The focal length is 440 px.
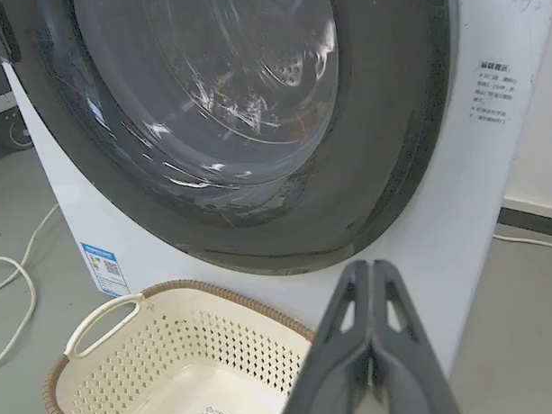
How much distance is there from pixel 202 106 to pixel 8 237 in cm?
74.2

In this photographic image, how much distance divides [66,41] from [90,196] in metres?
0.227

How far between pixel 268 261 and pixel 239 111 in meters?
0.171

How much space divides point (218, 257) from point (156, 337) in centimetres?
20.6

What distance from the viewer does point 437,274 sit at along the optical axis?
44.9 centimetres

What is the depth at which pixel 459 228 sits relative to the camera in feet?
1.336

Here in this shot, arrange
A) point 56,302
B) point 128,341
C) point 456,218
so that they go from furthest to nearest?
point 56,302 > point 128,341 > point 456,218

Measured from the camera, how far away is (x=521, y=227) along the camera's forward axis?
3.048ft

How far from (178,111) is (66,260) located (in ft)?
1.837

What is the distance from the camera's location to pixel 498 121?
13.40 inches

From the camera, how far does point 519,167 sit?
34.41 inches

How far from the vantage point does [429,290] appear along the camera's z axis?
1.523 feet

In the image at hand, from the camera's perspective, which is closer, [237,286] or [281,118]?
[281,118]

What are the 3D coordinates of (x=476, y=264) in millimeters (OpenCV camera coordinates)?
(202, 57, 417)

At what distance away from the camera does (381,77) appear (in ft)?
1.129

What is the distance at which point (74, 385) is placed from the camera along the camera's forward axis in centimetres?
56.6

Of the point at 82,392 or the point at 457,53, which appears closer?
the point at 457,53

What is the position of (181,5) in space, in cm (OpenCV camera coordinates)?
(-9.3, -20.4, 48.9)

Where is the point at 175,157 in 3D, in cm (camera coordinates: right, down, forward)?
(-11.8, -5.7, 56.4)

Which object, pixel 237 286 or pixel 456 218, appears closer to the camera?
pixel 456 218

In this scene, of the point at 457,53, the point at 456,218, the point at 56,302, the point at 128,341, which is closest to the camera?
the point at 457,53

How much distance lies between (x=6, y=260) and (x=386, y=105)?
89.0 centimetres

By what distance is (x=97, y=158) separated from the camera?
1.875 ft
